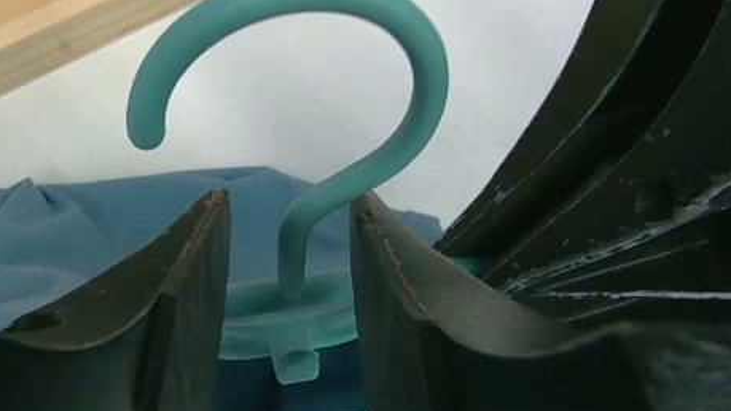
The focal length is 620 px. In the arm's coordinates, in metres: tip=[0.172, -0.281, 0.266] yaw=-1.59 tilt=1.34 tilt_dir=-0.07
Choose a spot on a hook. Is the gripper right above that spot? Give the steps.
Hook: pixel (255, 0)
Going straight down, the gripper lands at: (287, 205)
Error right in the image ~ -0.017 m
Error up in the image ~ 0.004 m
Image right, in the arm's axes = (cos(yaw), sin(yaw)) = (cos(-1.59), sin(-1.59)) = (-0.019, -1.000)
Image up, in the arm's axes = (-sin(yaw), cos(yaw)) = (1.000, -0.019)
Move = error right * image right + error up * image up = -0.017 * (-0.019, -1.000) + 0.004 * (1.000, -0.019) = (0.004, 0.017) m
Target = tip + move = (0.172, -0.281) + (0.004, 0.017) = (0.176, -0.264) m
Length of the move = sqrt(0.004**2 + 0.017**2) = 0.017 m
Lined up (within 0.02 m)? 0.017 < 0.02, so yes
